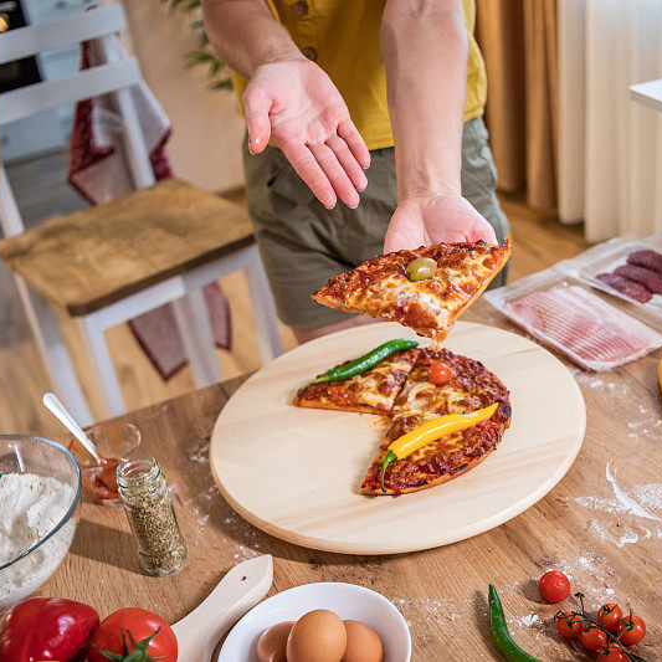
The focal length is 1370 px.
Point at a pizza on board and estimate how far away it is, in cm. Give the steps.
Position in the image: (419, 411)
Endpoints: (294, 401), (508, 424)
Apparent size = √((508 - 294)² + (424 - 401)²) = 215 px
True size ≈ 21.4 cm
Depth = focal length · true size / apparent size = 1370 · 21.4 / 215 = 136.4 cm
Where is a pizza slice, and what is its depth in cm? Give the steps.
Position in the image: (417, 285)
Endpoints: (316, 299), (504, 265)
Apparent size = √((504 - 316)² + (299 - 265)²) = 191 px
True size ≈ 19.1 cm
Depth = focal length · true size / apparent size = 1370 · 19.1 / 191 = 137.0 cm
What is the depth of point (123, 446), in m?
1.41
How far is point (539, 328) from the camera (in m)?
1.53
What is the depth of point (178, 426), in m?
1.45
